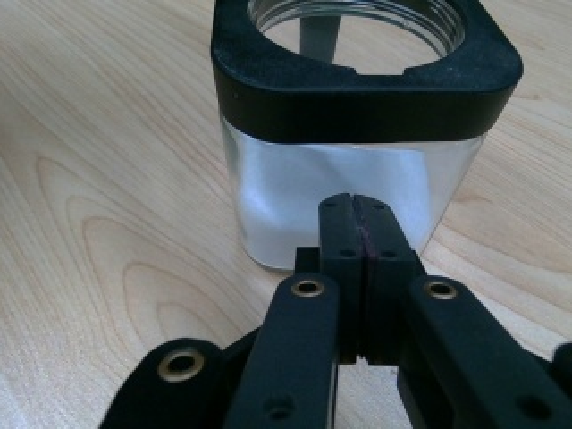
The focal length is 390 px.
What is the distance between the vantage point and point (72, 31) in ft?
0.813

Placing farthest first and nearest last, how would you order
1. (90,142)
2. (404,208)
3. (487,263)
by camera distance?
(90,142), (487,263), (404,208)

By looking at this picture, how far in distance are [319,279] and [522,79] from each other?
22.4cm

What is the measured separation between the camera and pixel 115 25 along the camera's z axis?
0.253 metres

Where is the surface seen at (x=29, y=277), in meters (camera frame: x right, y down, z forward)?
(-0.090, 0.022, 0.144)

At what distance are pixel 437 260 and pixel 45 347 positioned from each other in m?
0.138

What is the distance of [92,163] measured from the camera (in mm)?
179

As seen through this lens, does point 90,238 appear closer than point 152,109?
Yes

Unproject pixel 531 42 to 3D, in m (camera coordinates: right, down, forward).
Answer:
(0.169, -0.119, 0.251)

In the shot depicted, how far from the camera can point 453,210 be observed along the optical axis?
163 mm

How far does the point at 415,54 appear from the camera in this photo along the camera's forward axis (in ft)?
0.781

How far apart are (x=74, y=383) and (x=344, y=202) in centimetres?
9.8

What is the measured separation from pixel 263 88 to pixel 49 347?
11.0 centimetres

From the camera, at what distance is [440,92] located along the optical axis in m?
0.079

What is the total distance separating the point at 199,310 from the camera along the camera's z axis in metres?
0.136

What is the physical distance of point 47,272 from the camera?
0.146 meters

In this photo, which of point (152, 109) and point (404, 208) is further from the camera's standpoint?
point (152, 109)

